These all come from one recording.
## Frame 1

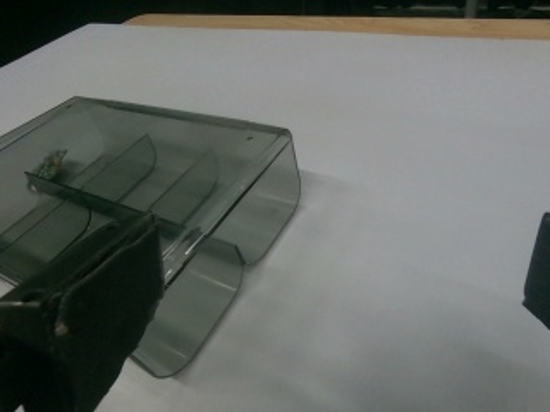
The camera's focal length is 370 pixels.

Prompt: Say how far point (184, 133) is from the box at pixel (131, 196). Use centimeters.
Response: 5.8 cm

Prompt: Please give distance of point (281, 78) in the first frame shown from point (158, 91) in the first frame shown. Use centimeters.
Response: 12.3 cm

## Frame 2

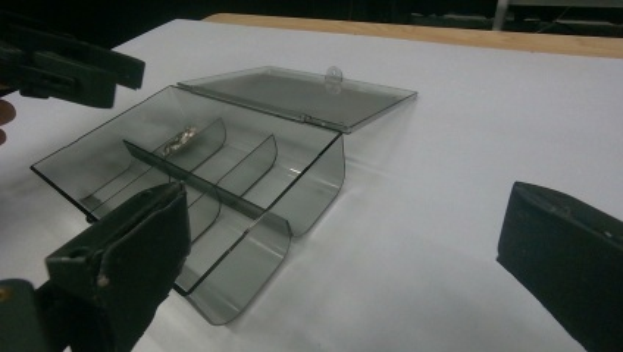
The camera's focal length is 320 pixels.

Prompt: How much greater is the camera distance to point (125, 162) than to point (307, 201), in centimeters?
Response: 7.8 cm

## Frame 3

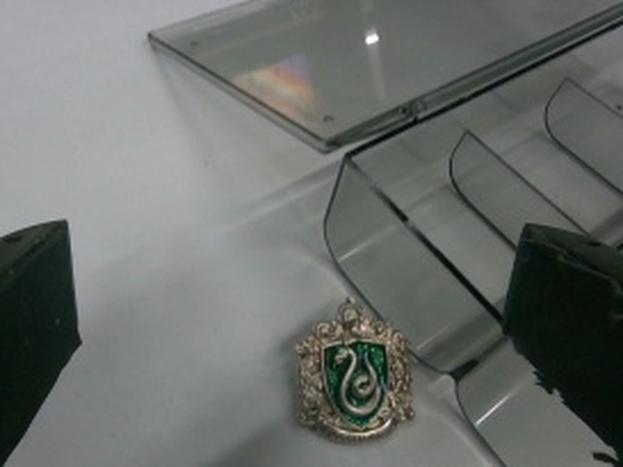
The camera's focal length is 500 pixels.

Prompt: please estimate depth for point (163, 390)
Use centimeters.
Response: 13.7 cm

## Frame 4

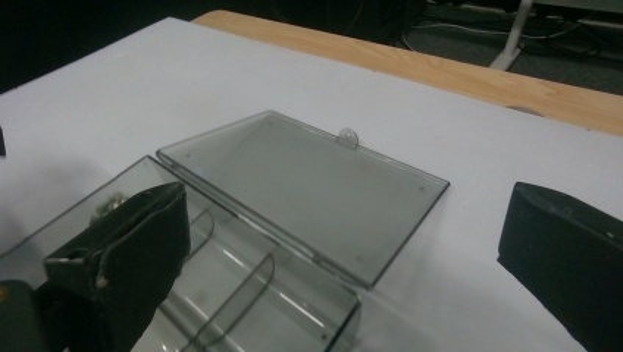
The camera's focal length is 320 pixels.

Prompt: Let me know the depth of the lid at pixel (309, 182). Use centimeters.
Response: 25.4 cm

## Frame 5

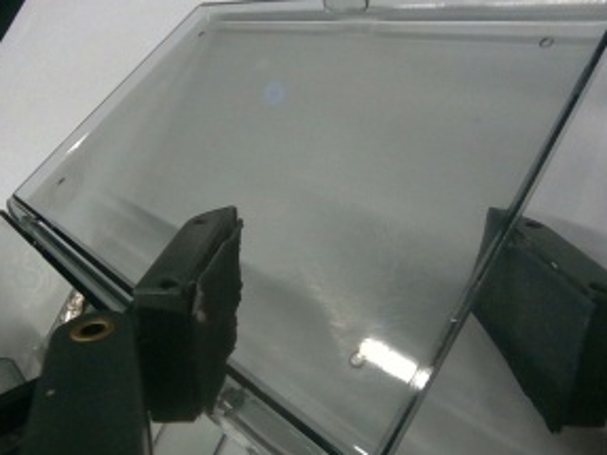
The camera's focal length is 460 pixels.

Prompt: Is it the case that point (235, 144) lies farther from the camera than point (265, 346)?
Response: yes

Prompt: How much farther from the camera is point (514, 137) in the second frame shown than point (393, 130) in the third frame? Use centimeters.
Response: 8.6 cm

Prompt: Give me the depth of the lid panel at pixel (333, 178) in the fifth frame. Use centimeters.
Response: 14.4 cm

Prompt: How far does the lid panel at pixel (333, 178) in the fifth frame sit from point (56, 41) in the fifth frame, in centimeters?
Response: 31.9 cm

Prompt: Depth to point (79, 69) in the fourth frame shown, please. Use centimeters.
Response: 43.6 cm

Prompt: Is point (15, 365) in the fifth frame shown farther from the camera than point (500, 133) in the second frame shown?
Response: no

